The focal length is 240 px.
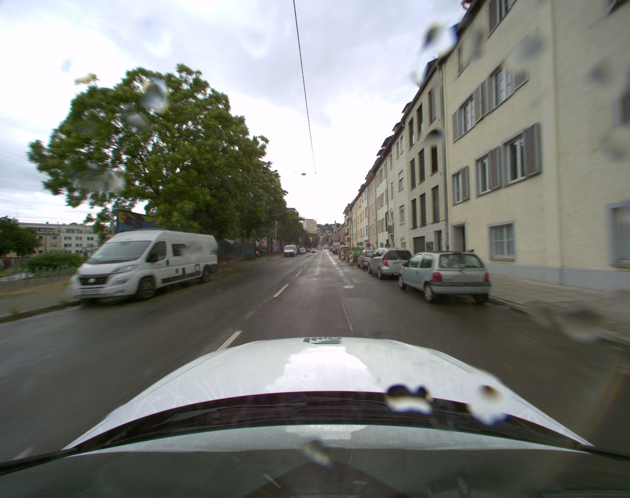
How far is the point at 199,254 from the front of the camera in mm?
11394

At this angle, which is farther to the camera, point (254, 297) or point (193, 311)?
point (254, 297)

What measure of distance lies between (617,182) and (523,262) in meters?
3.75

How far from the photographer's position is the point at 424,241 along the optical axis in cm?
1783

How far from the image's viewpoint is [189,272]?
10.5 meters

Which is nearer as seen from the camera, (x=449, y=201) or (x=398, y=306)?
(x=398, y=306)

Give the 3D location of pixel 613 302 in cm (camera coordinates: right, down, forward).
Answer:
(686, 126, 550)

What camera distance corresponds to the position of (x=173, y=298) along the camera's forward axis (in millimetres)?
7989

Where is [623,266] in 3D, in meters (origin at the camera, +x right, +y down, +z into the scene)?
(7.74, 0.48, 5.99)

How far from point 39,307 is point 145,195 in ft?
22.3

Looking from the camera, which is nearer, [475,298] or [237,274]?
[475,298]

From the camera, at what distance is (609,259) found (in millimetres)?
6339

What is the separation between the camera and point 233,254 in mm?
27399

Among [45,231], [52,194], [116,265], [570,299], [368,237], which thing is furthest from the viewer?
[45,231]

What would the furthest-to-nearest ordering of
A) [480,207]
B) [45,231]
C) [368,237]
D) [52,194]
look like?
1. [45,231]
2. [368,237]
3. [52,194]
4. [480,207]

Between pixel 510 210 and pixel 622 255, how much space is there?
3886 mm

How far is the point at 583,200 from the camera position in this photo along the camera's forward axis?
692cm

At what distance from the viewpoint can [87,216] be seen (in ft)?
50.3

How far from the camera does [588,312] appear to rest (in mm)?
5012

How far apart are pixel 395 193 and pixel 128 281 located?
23367 millimetres

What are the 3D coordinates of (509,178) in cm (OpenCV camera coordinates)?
(791, -284, 981)

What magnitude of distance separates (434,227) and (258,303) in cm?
1328

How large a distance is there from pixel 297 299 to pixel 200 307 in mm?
2730
